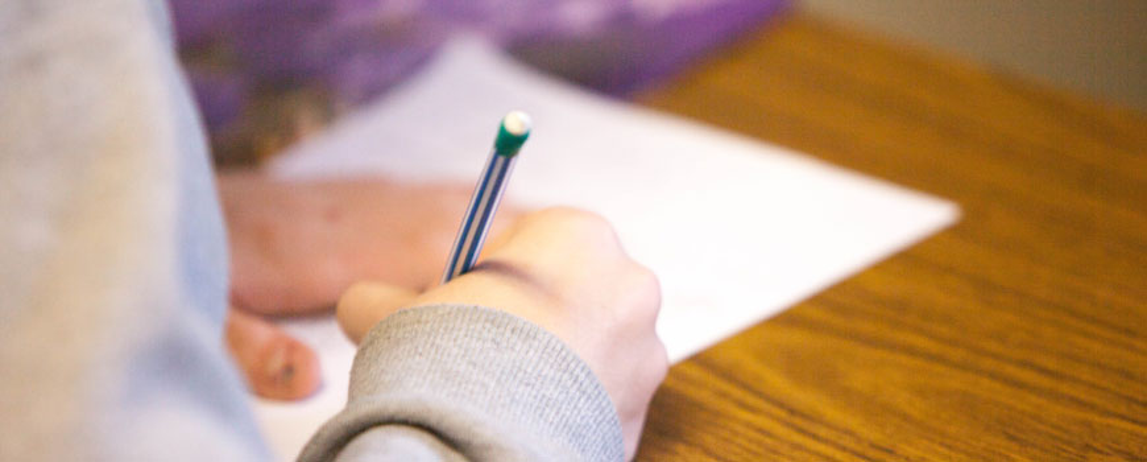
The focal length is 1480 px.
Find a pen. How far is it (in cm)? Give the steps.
Position in the image: (487, 196)
Endpoints: (444, 283), (521, 112)
Apparent span = √((521 - 444)² + (283 - 112)²) = 188 px
True span ≈ 6.5 cm
Distance from the camera = focal length · true span / apparent span = 1480 · 6.5 / 188 = 51.2 cm
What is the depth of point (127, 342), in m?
0.408
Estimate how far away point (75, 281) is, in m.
0.416
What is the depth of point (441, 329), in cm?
51.0
